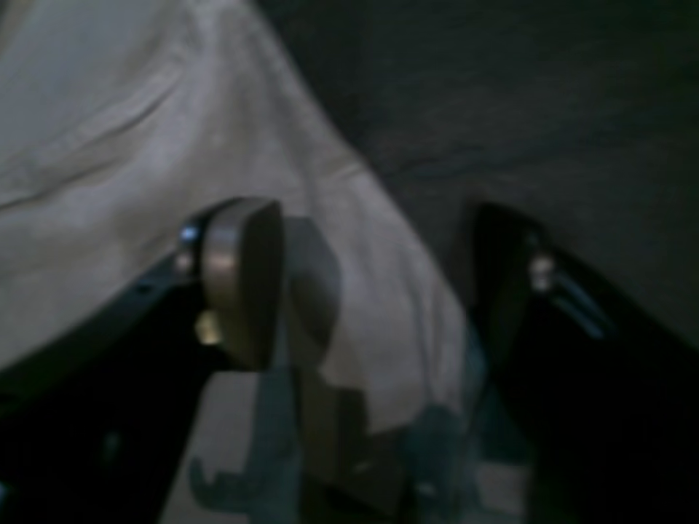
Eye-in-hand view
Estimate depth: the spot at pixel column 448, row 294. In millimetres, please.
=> 108 millimetres
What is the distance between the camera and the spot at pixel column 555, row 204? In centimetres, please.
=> 11.2 centimetres
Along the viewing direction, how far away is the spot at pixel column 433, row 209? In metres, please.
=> 0.122 metres
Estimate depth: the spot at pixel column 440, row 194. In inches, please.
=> 4.8 inches
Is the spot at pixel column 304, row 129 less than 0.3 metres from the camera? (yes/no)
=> yes
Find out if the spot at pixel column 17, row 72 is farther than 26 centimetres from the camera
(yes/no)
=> no
